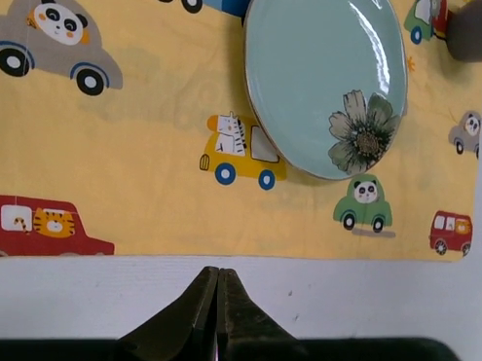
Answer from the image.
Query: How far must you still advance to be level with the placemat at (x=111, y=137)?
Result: 14.1 cm.
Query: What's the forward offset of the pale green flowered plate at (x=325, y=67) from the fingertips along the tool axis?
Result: 26.1 cm.
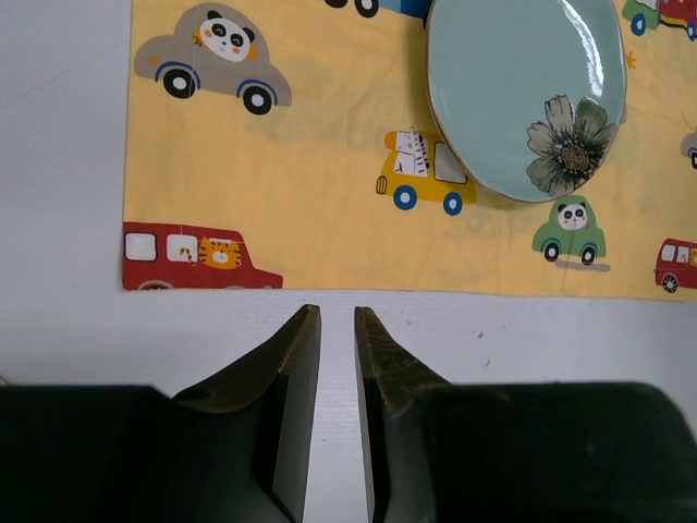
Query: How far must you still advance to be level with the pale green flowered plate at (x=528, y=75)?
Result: 25.0 cm.
